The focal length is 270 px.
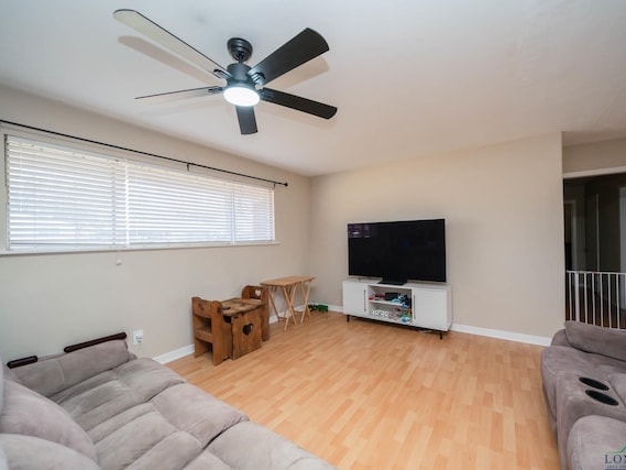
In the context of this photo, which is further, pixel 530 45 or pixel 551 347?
pixel 551 347

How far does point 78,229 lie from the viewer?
2.40 m

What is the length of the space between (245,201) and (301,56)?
8.86 ft

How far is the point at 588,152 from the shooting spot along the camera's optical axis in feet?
10.0

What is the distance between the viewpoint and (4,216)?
2.09 m

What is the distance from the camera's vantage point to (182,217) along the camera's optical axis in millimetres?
3087

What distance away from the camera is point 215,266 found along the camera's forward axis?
337cm

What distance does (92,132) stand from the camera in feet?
8.10

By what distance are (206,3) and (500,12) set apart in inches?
57.7

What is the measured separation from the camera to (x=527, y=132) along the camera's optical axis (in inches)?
109

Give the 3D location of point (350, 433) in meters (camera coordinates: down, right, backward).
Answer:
(1.30, 0.25, -1.74)

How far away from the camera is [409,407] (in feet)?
6.41

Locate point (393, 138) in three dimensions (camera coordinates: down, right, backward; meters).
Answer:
(-1.09, 0.92, -2.97)

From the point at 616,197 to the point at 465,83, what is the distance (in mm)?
4426

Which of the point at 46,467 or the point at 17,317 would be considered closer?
the point at 46,467

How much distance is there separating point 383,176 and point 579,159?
2.39m

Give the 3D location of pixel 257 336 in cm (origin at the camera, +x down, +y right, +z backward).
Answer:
(117, -62, -312)

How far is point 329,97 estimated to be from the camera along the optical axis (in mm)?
2124

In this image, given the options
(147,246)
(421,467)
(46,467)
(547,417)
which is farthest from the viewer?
(147,246)

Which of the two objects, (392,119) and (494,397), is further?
(392,119)

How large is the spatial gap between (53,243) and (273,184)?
8.31 ft

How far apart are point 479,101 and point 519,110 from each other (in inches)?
19.6

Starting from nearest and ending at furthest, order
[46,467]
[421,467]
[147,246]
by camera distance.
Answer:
[46,467], [421,467], [147,246]
